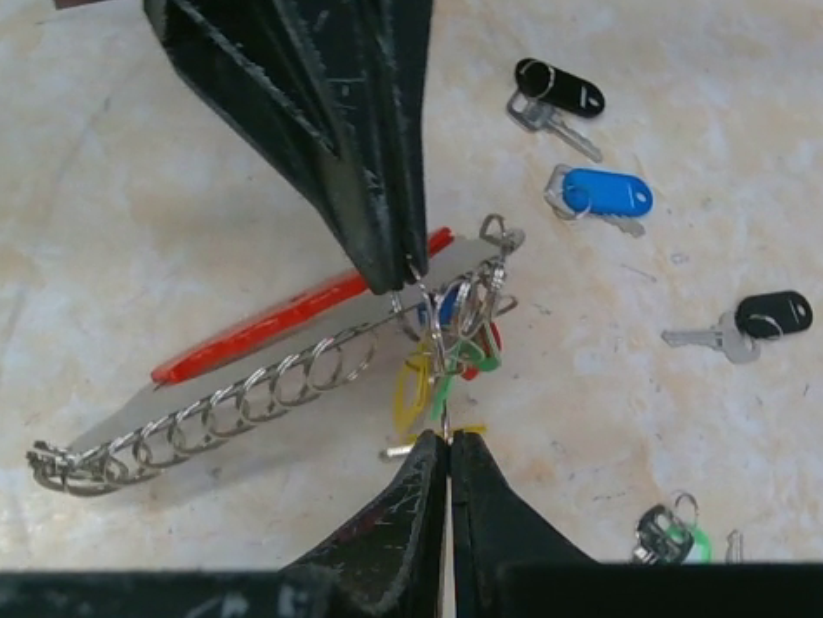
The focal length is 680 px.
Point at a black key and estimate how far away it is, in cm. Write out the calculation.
Position in the image: (539, 80)
Opposite edges: (514, 72), (604, 103)
Size in pixels = √((604 - 514)² + (103 - 72)²) = 95 px
Physical size ≈ 4.8 cm
Depth = focal length × physical size / size in pixels = 680 × 4.8 / 95 = 34.4 cm
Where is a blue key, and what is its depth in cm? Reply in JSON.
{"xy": [601, 193], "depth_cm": 32.1}
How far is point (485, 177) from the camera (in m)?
0.31
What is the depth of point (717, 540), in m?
0.30
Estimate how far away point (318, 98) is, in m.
0.14
